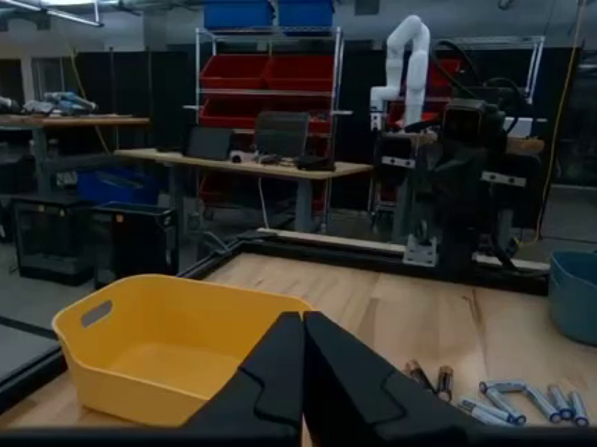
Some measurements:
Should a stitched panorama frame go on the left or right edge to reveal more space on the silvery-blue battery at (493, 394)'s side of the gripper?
right
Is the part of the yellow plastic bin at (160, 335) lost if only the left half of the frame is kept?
no
